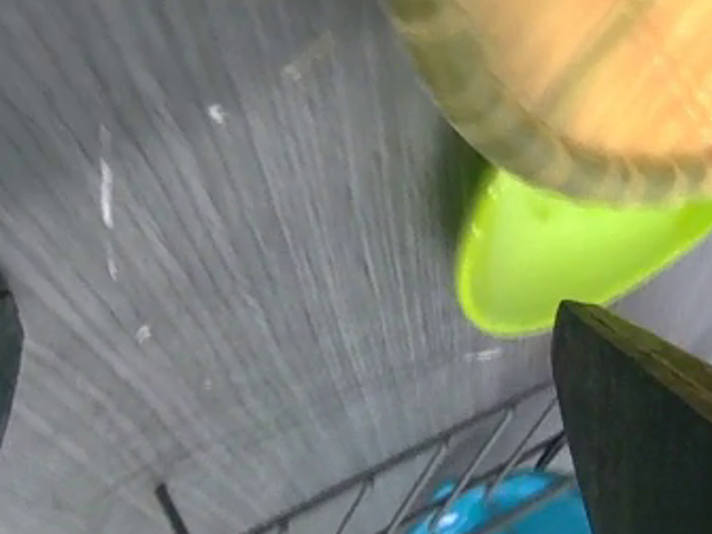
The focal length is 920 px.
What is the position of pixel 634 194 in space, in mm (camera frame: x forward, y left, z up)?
(164, -48, 13)

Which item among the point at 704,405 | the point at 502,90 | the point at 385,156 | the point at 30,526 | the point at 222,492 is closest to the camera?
the point at 704,405

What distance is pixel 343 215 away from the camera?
0.629 feet

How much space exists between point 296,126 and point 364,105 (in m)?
0.015

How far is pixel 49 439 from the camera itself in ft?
0.627

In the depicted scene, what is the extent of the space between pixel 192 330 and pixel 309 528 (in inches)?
6.85

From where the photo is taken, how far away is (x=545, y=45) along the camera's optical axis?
0.136 metres

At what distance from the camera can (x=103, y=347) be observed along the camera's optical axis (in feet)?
0.578

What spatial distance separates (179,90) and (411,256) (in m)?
0.100

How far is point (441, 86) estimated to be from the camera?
0.403 feet

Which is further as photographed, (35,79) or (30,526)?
(30,526)

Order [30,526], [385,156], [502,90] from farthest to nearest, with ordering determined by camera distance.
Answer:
1. [30,526]
2. [385,156]
3. [502,90]

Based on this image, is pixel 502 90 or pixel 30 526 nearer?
pixel 502 90

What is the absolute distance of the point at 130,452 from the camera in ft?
0.708

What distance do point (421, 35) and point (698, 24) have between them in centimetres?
6.4

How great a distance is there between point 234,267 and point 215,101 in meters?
0.048

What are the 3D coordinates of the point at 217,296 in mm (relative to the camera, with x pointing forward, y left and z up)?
(186, 28, -6)

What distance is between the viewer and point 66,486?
0.211 m

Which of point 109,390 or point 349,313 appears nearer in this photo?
point 109,390

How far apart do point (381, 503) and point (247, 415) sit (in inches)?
5.91

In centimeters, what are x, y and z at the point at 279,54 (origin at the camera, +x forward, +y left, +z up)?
(14.3, 1.2, 3.4)

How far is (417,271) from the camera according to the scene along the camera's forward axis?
0.766ft

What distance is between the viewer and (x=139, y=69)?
12.8 centimetres
